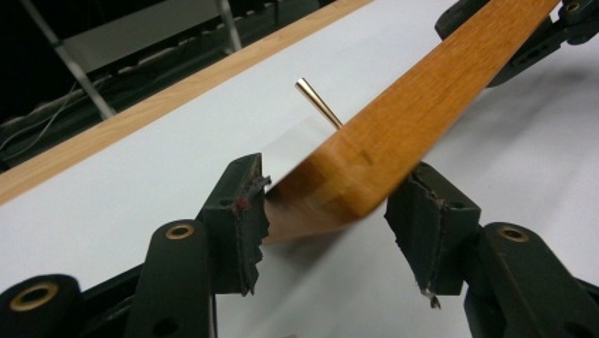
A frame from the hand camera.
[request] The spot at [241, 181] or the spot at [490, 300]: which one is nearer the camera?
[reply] Pretty sure it's the spot at [490, 300].
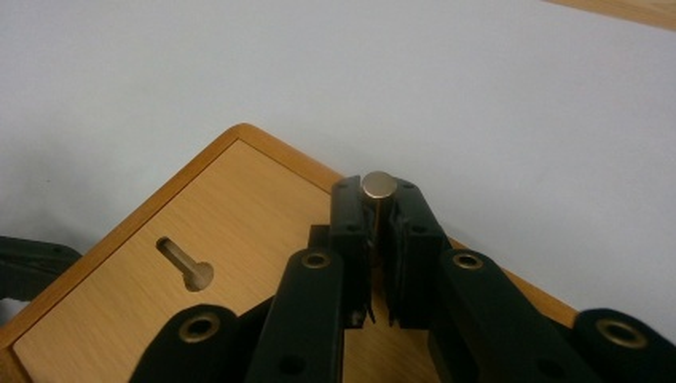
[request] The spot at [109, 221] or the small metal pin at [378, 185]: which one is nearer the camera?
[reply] Pretty sure it's the small metal pin at [378, 185].
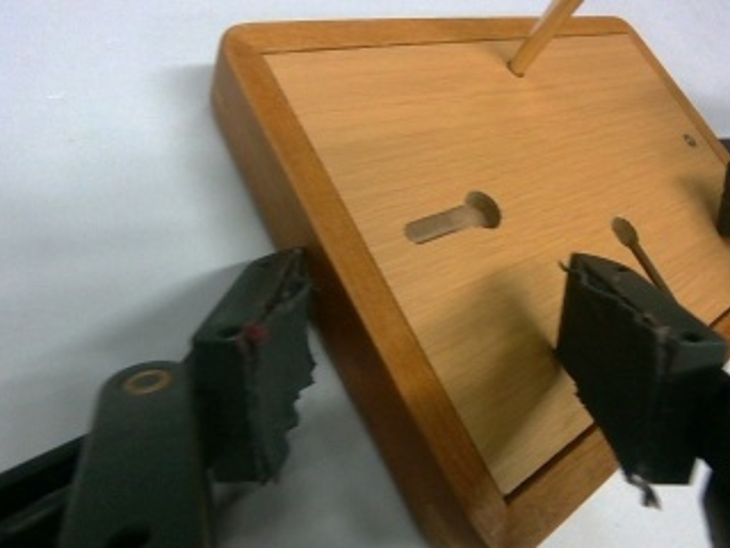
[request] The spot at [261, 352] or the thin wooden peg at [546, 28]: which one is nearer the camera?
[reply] Pretty sure it's the spot at [261, 352].
